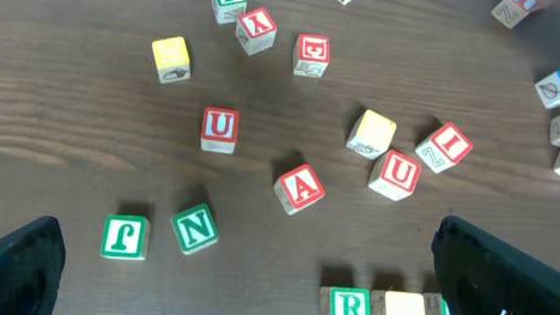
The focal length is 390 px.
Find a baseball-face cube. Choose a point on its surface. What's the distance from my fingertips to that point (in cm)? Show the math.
Where the fingertips would meet: pixel (242, 240), depth ≈ 9.5 cm
Baseball-face cube: pixel (257, 28), depth ≈ 38.1 cm
Ahead = object depth - fingertip depth = 38.1 - 9.5 = 28.6 cm
Right of the fingertips ≈ 1.2 cm
Down from the fingertips ≈ -10.6 cm
Distance = √(ahead² + right² + down²) = √(28.6² + 1.2² + (-10.6)²) = 30.5 cm
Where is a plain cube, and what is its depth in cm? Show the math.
Pixel: (369, 141)
Edges: (362, 155), (381, 116)
Apparent size = √((381 - 362)² + (155 - 116)²) = 43 px
Real size ≈ 4.0 cm
Distance from the camera = focal length × real size / apparent size = 390 × 4.0 / 43 = 36.3 cm
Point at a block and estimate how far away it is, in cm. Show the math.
Pixel: (299, 192)
Edges: (279, 198), (318, 179)
Apparent size = √((318 - 279)² + (198 - 179)²) = 43 px
Real size ≈ 3.6 cm
Distance from the camera = focal length × real size / apparent size = 390 × 3.6 / 43 = 32.7 cm
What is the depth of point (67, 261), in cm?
30.6
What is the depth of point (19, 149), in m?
0.340
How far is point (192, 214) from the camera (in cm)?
30.1
